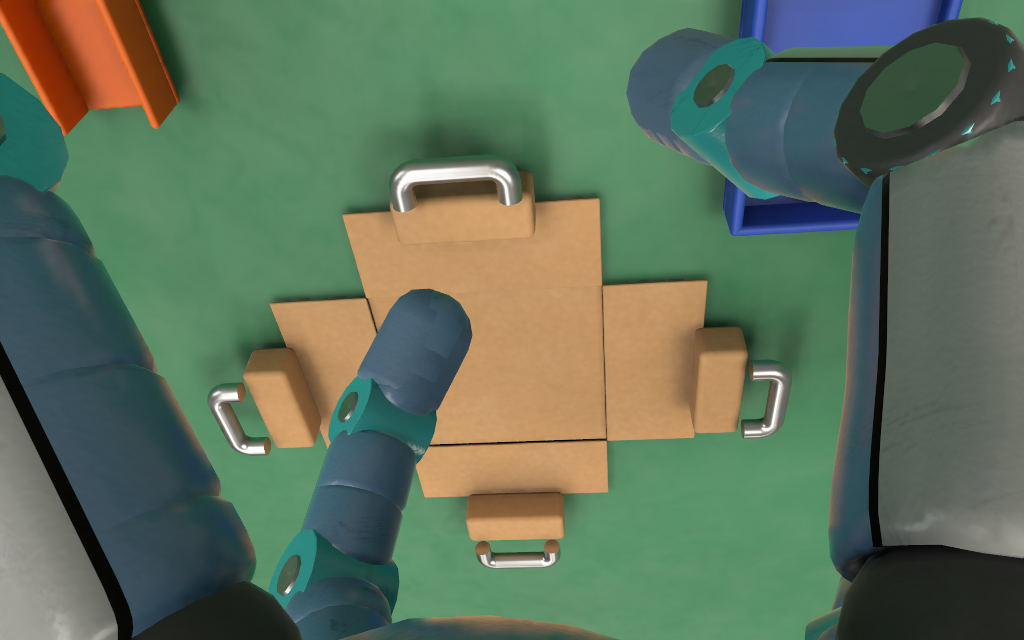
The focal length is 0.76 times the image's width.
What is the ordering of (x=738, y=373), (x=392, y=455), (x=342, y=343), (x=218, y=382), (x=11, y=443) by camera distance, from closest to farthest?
(x=11, y=443) → (x=392, y=455) → (x=738, y=373) → (x=342, y=343) → (x=218, y=382)

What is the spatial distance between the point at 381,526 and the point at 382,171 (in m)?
0.315

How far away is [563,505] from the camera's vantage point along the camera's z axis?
0.583m

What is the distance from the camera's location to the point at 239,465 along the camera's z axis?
0.587 m

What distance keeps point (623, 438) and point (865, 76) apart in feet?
1.597

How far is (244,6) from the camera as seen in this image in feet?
1.171

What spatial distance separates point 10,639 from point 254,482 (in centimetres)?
59.1

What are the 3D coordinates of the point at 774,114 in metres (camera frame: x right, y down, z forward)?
(0.026, -0.020, 0.078)

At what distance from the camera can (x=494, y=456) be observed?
0.561 m

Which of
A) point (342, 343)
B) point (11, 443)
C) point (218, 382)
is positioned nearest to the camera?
point (11, 443)

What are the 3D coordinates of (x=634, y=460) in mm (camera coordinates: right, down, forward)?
(89, 102, 566)

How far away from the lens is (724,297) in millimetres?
461

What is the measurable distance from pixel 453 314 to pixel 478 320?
34.3 centimetres

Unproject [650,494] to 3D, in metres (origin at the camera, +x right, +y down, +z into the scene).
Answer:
(0.105, 0.132, 0.592)

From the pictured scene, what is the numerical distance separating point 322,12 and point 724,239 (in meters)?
0.238

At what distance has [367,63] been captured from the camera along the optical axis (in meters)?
0.373

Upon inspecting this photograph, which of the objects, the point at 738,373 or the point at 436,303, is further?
the point at 738,373

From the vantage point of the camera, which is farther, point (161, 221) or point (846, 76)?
point (161, 221)

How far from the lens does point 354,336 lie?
1.596ft

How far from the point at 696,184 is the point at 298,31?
0.211m

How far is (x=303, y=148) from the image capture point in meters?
0.405

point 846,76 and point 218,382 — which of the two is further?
point 218,382

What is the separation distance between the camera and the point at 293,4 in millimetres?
355
